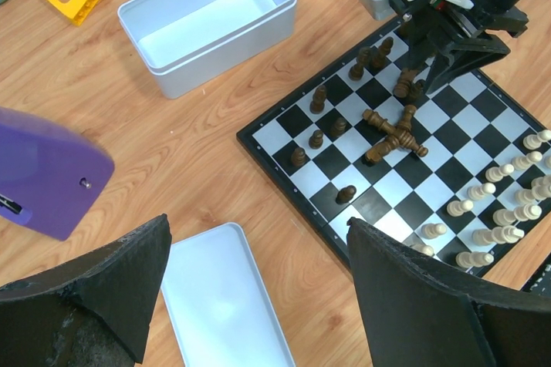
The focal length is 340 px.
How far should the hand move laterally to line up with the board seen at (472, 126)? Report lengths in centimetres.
right 24.3 cm
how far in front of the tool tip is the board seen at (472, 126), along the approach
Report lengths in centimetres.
21.1 cm
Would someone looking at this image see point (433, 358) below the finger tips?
yes
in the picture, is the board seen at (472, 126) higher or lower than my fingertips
higher
